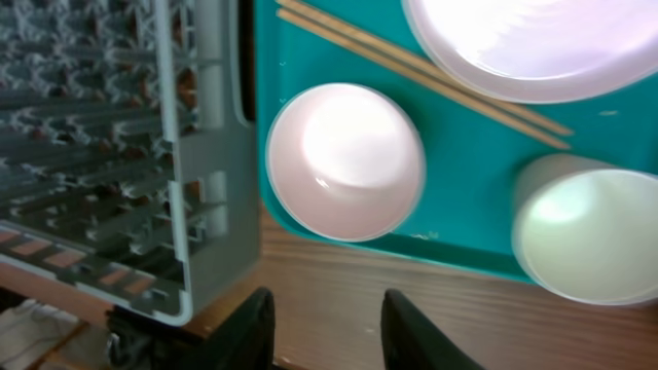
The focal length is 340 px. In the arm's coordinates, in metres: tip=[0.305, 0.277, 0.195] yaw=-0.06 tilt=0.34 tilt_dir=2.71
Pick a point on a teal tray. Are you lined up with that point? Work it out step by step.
Teal tray: at (453, 234)
Where the gripper would land: (402, 160)
Gap right in the picture ≈ 0.045 m
Gap up in the picture ≈ -0.063 m
Picture right, in the arm's axes = (cos(yaw), sin(yaw)) = (cos(-0.06), sin(-0.06)) = (0.998, -0.060)
Picture up, in the arm's axes = (-sin(yaw), cos(yaw)) = (0.060, 0.998)
Move = gap right × picture right + gap up × picture up = 0.045 × (0.998, -0.060) + (-0.063) × (0.060, 0.998) = (0.041, -0.066) m
New position = tip + move = (0.305, 0.277) + (0.041, -0.066) = (0.346, 0.211) m
Length of the move = √(0.041² + (-0.066)²) = 0.078 m
Lined up (within 0.02 m)? 0.078 ≥ 0.02, so no
